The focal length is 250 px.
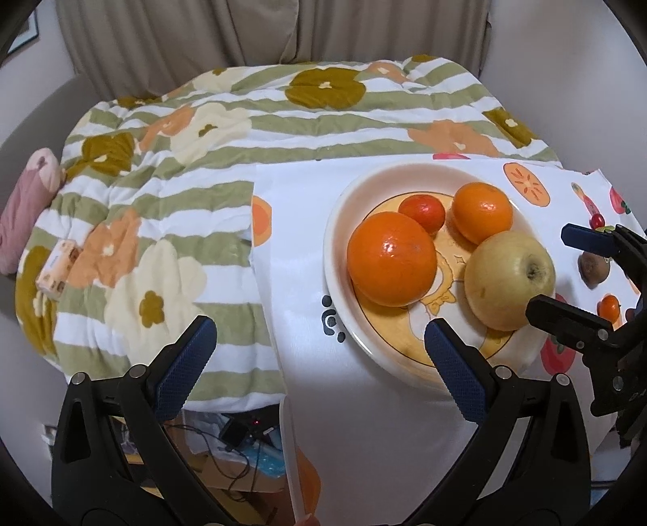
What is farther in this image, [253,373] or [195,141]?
[195,141]

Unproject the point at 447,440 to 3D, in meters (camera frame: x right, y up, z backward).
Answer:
(0.087, -0.133, -0.116)

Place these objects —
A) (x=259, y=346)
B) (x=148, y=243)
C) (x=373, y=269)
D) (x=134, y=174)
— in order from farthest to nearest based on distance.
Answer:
(x=134, y=174)
(x=148, y=243)
(x=259, y=346)
(x=373, y=269)

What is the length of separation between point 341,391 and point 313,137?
592mm

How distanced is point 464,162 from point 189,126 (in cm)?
74.0

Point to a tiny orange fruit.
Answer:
(608, 308)

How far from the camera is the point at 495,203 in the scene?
0.161 m

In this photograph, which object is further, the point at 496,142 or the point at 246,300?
the point at 496,142

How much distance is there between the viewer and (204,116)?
0.635 metres

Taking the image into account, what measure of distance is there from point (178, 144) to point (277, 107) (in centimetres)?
31.5

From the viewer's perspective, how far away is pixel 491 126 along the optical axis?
59.6cm

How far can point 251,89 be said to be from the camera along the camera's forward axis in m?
0.749

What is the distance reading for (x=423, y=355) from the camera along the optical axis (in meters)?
0.146

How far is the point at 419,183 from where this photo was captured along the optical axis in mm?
216

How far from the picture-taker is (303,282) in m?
0.183

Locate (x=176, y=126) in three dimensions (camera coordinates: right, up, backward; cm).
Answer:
(-46.3, 38.6, -62.6)

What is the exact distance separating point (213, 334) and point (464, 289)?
0.176 metres

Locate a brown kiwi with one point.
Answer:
(592, 267)

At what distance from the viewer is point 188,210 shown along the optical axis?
487 mm
